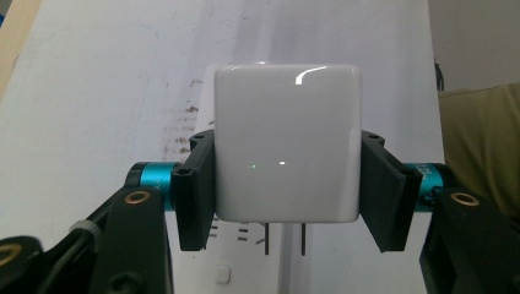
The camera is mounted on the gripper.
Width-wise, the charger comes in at 1.9 in.
